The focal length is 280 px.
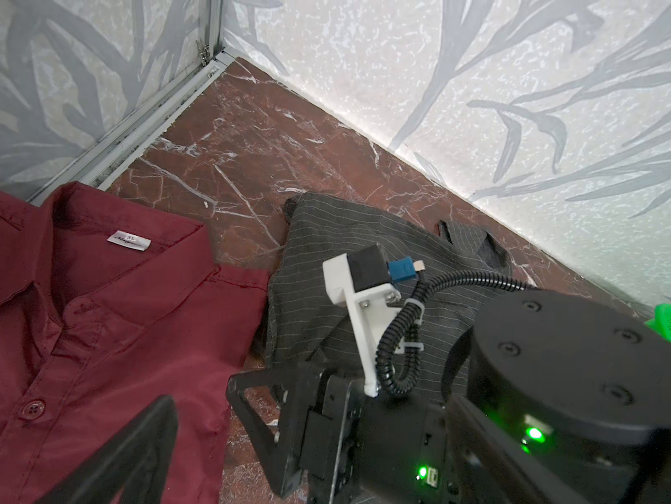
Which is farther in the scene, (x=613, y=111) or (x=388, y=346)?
(x=613, y=111)

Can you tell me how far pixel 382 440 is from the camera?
0.522 ft

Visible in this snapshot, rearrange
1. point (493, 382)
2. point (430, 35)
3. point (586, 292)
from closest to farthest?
point (493, 382) → point (430, 35) → point (586, 292)

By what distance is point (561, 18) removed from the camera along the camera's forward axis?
0.401 meters

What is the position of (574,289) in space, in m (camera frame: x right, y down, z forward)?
(0.497, 0.072, 0.637)

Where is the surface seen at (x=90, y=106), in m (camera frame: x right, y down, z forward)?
(-0.311, -0.173, 0.331)

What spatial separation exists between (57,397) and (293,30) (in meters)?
0.554

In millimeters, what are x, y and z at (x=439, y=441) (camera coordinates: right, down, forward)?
(53, 91, 151)

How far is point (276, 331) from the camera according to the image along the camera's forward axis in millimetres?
280

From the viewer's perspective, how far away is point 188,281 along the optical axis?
0.270 metres

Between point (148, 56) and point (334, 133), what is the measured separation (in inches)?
12.02

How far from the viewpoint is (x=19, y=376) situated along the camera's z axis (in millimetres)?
188

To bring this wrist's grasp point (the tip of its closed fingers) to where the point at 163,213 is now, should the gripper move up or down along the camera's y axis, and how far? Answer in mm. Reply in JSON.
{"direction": "up", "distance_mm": 89}

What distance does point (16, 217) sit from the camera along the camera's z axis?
0.235 meters

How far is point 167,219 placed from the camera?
0.942ft

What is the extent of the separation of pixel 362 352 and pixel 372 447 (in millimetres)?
47

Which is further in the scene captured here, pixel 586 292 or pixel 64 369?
pixel 586 292

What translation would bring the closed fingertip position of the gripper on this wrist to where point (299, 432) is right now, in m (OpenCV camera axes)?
(-0.012, 0.043, 0.061)

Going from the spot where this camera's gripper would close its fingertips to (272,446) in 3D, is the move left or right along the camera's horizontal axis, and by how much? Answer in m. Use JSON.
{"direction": "left", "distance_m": 0.030}

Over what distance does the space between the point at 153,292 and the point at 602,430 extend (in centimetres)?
28.6

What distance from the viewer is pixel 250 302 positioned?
11.12 inches

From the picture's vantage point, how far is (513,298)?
128 millimetres

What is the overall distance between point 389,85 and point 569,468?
537 millimetres

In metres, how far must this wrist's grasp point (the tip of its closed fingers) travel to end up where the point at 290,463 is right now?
0.086

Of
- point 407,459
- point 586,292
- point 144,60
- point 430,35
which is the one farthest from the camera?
point 586,292

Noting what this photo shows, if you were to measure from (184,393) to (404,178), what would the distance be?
473mm
